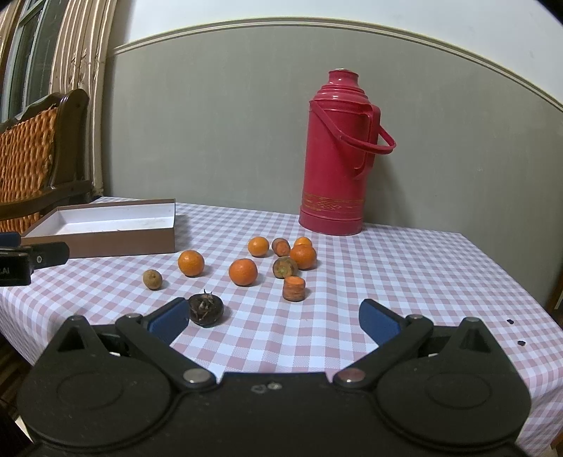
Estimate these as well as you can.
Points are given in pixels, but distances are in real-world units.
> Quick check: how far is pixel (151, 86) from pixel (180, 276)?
Somewhere around 26.4 inches.
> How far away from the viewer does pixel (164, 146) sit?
It's about 28.7 inches away.
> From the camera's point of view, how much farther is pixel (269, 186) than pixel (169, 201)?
Pixel (269, 186) is 4.8 inches farther back.
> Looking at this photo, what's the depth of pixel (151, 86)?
I'd say 26.3 inches.
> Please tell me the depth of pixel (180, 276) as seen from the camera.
Maybe 14.3 inches.
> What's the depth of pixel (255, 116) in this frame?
The camera is 25.8 inches from pixel (255, 116).
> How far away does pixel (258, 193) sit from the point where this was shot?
That's 28.6 inches.
